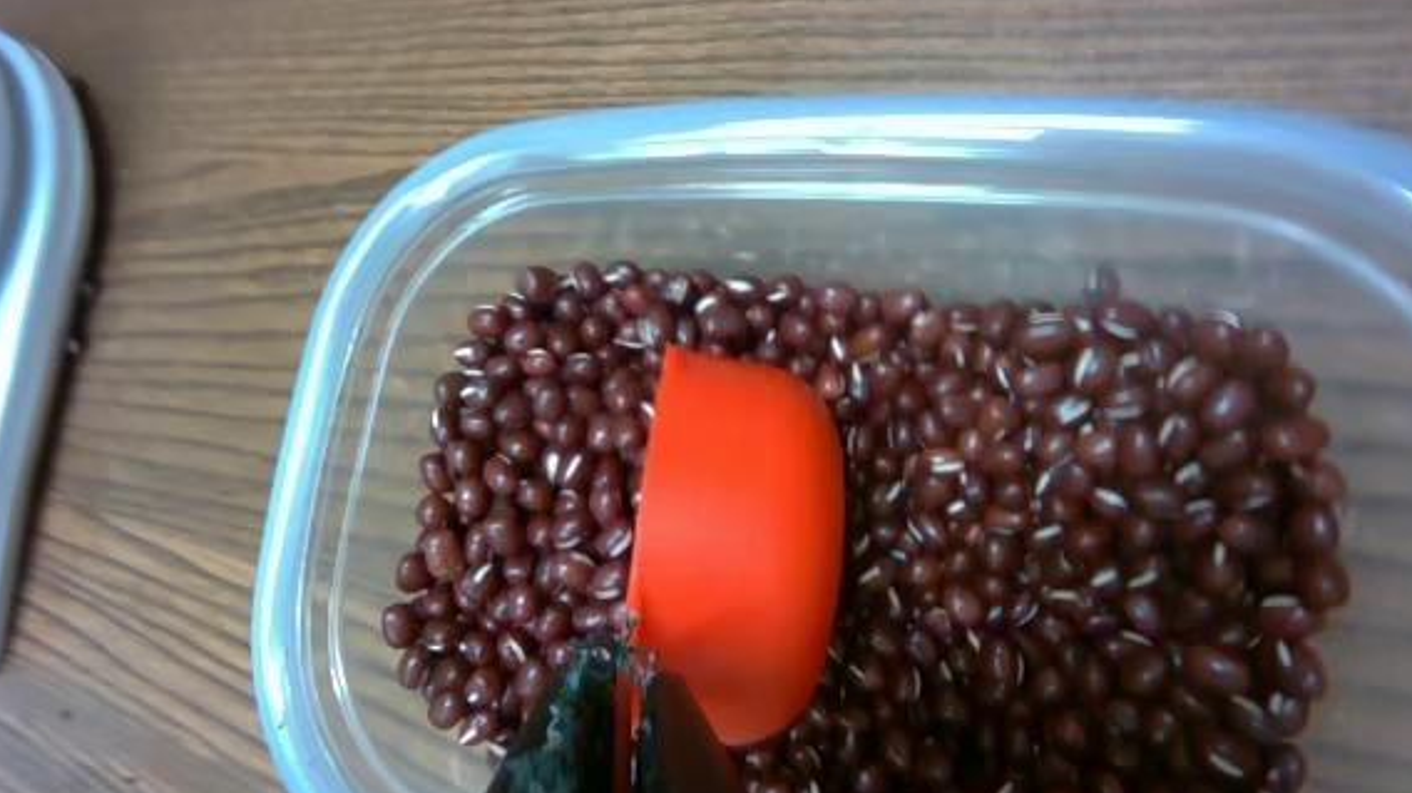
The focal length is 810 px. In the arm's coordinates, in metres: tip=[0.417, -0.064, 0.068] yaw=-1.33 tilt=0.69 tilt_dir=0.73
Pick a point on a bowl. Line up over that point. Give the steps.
Bowl: at (1261, 215)
Spot straight below the gripper: (693, 682)
Gap right in the image: about 0.090 m
Gap up in the image: about 0.077 m
Image right, in the arm's axes = (cos(yaw), sin(yaw)) = (cos(-1.33), sin(-1.33)) = (0.238, -0.971)
Image up, in the arm's axes = (-sin(yaw), cos(yaw)) = (0.971, 0.238)
Move = gap right * image right + gap up * image up = 0.090 * (0.238, -0.971) + 0.077 * (0.971, 0.238) = (0.096, -0.069) m
Goal = tip + move = (0.417, -0.064) + (0.096, -0.069) = (0.513, -0.133) m
Length of the move = sqrt(0.096^2 + (-0.069)^2) = 0.118 m
Lined up already (within 0.02 m)? 0.118 >= 0.02, so no
